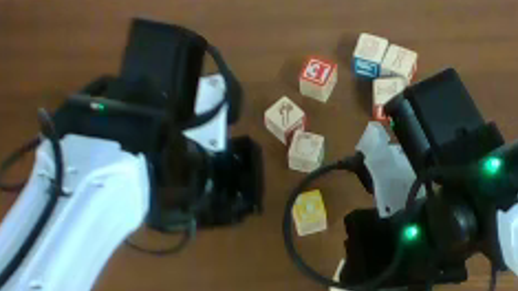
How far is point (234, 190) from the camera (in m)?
0.806
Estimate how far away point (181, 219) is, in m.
0.820
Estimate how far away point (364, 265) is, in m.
0.759
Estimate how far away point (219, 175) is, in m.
0.791
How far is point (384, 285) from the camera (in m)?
0.763
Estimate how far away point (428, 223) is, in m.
0.734
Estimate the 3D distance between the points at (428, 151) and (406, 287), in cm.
12.0
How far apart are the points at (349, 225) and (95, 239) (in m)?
0.242
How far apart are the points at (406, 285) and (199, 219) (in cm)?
17.7
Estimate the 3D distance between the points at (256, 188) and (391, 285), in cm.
13.4
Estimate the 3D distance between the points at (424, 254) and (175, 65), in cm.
22.6
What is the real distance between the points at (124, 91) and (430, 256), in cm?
25.0
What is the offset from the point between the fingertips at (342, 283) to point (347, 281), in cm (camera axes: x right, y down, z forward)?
0.4, -0.2, -1.5
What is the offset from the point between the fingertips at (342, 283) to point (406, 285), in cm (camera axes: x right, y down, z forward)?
4.9, 0.0, -9.2
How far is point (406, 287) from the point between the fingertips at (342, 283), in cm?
10.5
